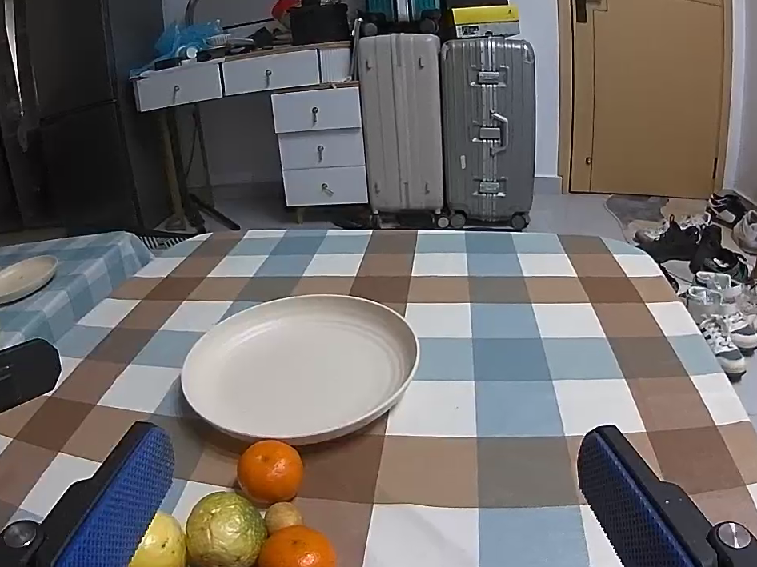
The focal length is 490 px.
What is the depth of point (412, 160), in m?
1.805
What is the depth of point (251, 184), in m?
2.416
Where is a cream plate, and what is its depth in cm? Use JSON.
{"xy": [302, 368], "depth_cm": 41.3}
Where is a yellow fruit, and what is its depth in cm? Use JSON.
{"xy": [158, 552], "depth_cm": 21.4}
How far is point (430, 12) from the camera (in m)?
1.604
